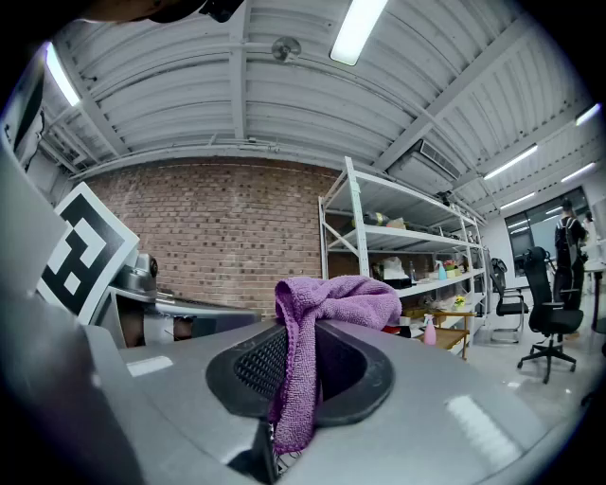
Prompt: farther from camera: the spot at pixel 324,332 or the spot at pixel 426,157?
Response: spot at pixel 426,157

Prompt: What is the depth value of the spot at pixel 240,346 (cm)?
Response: 6.0

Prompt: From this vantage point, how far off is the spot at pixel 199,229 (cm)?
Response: 103.0

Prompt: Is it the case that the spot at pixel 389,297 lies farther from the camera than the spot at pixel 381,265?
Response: No

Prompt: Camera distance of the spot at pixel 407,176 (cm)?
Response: 179.3

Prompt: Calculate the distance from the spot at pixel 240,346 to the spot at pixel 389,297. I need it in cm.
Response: 12.8

